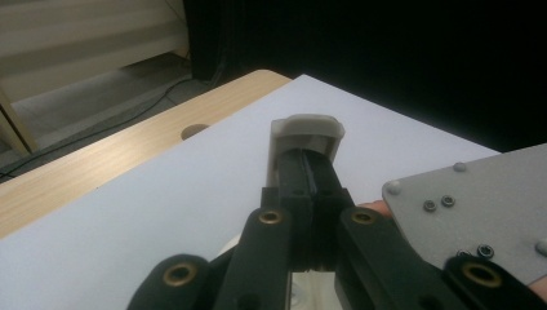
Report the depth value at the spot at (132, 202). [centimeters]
29.1 cm, roughly.
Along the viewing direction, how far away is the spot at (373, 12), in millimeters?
Estimated at 693 mm.
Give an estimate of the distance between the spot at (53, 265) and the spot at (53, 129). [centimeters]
They're about 140.5 cm apart.
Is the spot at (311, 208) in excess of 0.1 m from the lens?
nope
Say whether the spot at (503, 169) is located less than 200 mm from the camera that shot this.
yep
